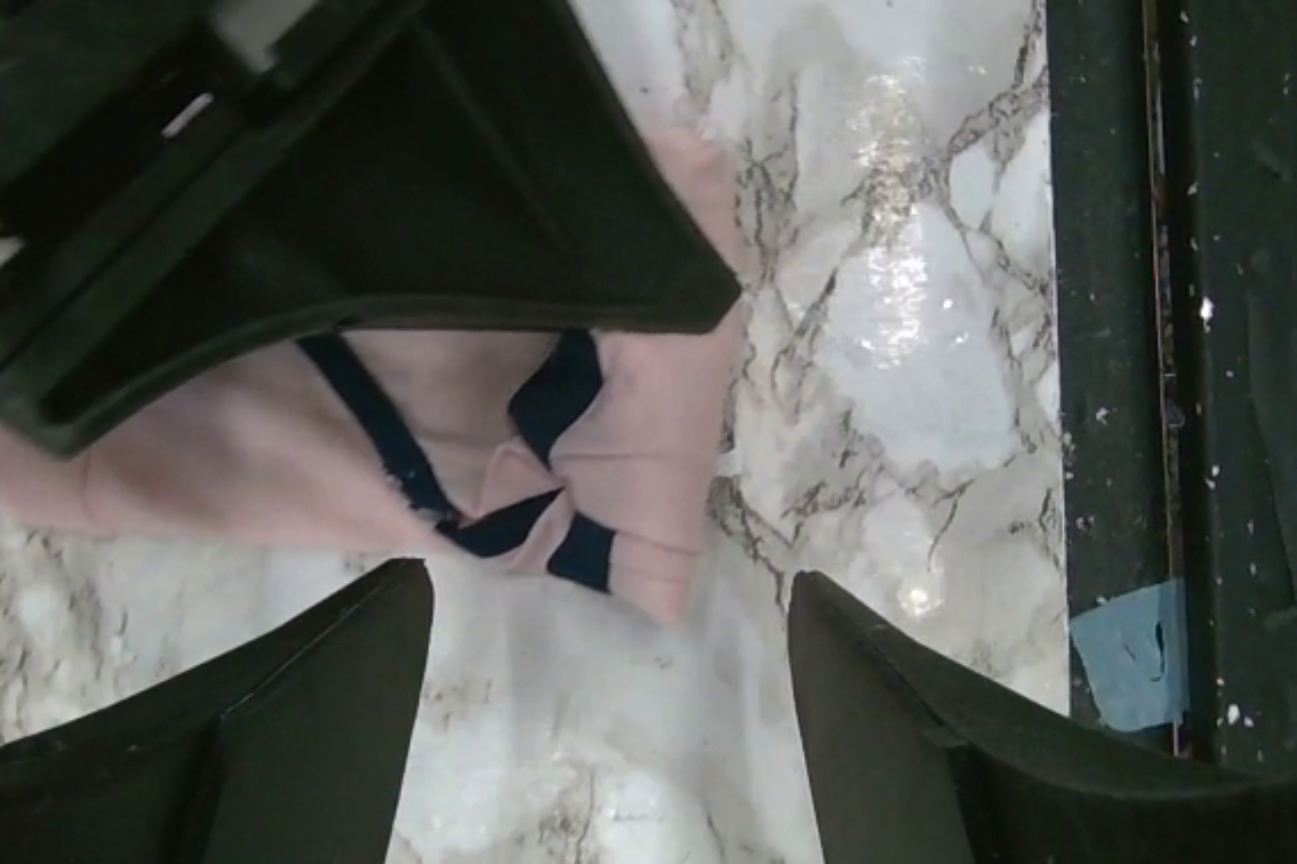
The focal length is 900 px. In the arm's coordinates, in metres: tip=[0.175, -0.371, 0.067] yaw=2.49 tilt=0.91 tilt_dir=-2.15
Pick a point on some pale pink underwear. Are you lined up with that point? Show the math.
Pale pink underwear: at (630, 438)
Going straight down, the gripper lands at: (619, 579)
Offset right in the picture ≈ 0.003 m
Offset up in the picture ≈ 0.029 m
Picture right, in the arm's axes = (cos(yaw), sin(yaw)) = (cos(2.49), sin(2.49)) = (-0.795, 0.606)
Picture up, in the arm's axes = (-sin(yaw), cos(yaw)) = (-0.606, -0.795)
Move = offset right * picture right + offset up * picture up = 0.003 * (-0.795, 0.606) + 0.029 * (-0.606, -0.795) = (-0.020, -0.021) m
Target = tip + move = (0.175, -0.371) + (-0.020, -0.021) = (0.155, -0.392) m
Length of the move = sqrt((-0.020)^2 + (-0.021)^2) = 0.029 m
Lined up (within 0.02 m)? 0.029 >= 0.02, so no
